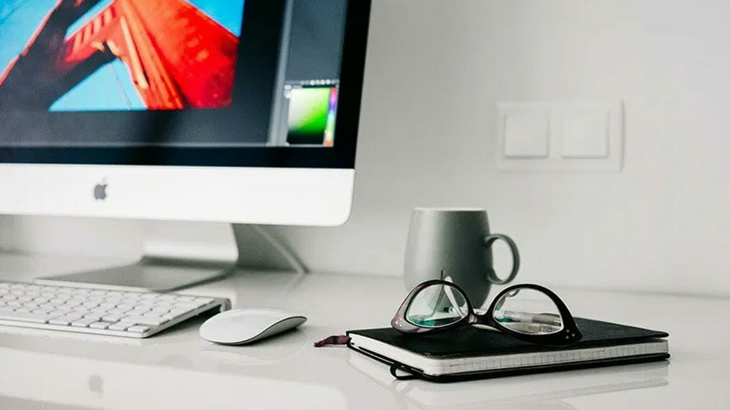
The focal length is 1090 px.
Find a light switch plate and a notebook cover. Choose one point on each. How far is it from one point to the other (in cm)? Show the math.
Light switch plate: pixel (565, 136), depth ≈ 119.3 cm
Notebook cover: pixel (503, 342), depth ≈ 77.4 cm
Offset in the image plane ≈ 21.2 cm
Depth offset = 119.3 - 77.4 = 41.9 cm
Straight-line distance = √(offset in the image plane² + depth offset²) = √(21.2² + 41.9²) = 47.0 cm
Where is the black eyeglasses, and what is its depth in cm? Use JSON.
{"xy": [500, 315], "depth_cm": 79.3}
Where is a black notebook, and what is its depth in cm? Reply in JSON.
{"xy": [505, 351], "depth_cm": 75.7}
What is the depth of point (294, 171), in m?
1.044
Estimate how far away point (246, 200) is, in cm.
105.3
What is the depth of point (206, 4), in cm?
112.3
